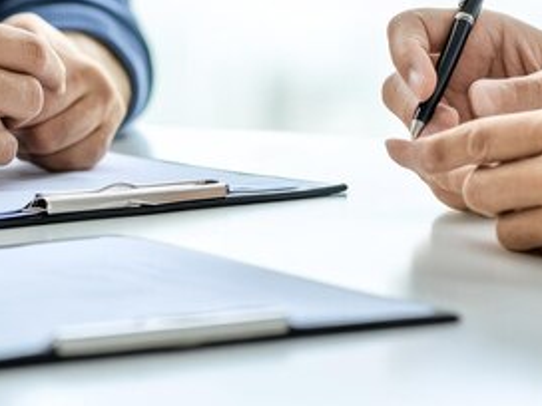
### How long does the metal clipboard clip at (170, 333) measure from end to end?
0.3 ft

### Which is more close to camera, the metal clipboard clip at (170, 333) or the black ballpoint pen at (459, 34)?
the metal clipboard clip

